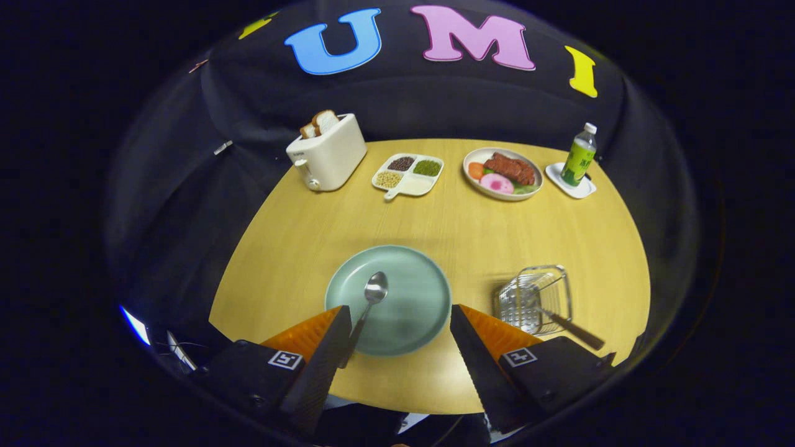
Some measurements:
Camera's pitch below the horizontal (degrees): 52°
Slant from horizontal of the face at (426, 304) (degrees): 3°
